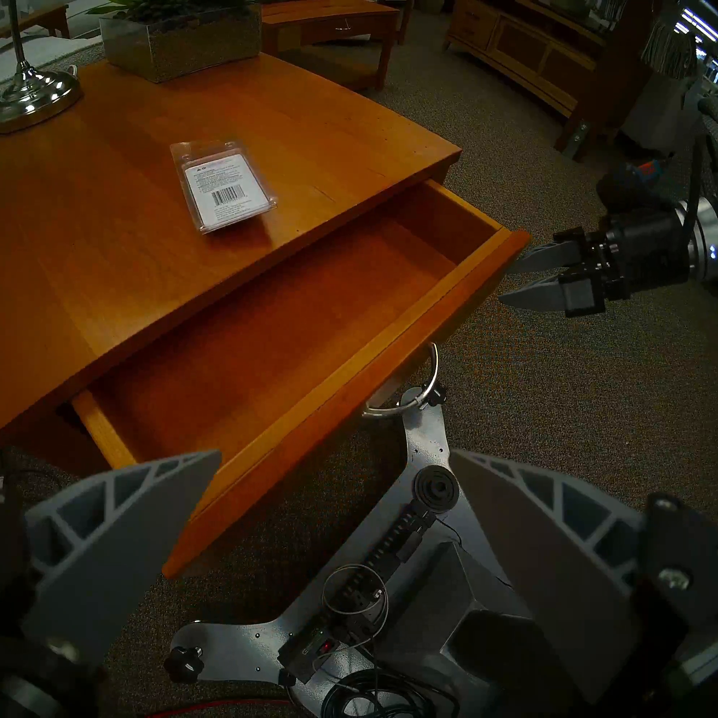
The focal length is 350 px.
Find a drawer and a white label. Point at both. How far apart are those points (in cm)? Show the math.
Drawer: at (279, 362), depth ≈ 35.4 cm
White label: at (227, 193), depth ≈ 29.4 cm
Difference in the image plane ≈ 15.3 cm
Depth difference = 35.4 − 29.4 = 6.0 cm
Straight-line distance = √(difference in the image plane² + depth difference²) = √(15.3² + 6.0²) = 16.4 cm
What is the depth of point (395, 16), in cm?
151.1
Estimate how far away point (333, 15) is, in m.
1.274
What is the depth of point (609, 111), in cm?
152.9
